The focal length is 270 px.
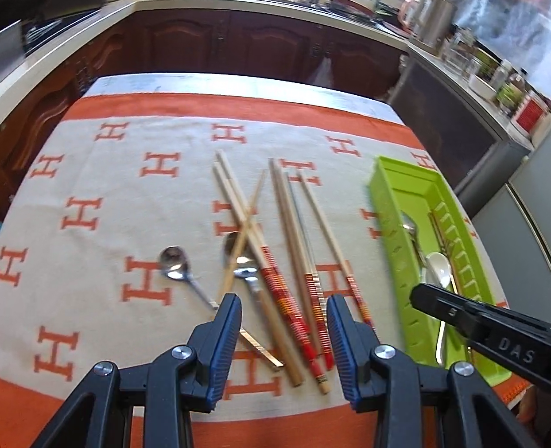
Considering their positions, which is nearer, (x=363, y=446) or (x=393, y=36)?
(x=363, y=446)

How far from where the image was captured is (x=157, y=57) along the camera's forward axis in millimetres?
803

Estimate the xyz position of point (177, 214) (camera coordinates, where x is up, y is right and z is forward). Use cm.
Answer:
(1.0, -10.0, 26.6)

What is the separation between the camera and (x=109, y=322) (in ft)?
0.614

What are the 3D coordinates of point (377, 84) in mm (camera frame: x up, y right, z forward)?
(614, 442, 1027)

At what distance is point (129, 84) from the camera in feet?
1.354

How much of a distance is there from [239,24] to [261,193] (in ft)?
2.687

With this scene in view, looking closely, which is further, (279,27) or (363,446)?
(279,27)

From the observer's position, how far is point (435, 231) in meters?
0.330

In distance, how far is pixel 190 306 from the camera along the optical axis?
0.703ft

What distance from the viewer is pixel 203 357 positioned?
0.257 ft

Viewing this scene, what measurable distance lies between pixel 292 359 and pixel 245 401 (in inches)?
2.05

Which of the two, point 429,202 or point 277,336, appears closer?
point 277,336

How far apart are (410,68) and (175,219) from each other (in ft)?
3.617

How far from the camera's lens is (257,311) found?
0.225m

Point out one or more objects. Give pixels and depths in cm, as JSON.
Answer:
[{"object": "loose chopsticks", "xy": [292, 231], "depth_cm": 27.8}, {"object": "cloth", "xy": [84, 214], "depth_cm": 24.0}]

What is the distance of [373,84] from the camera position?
40.37 inches

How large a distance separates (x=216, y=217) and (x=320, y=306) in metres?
0.134
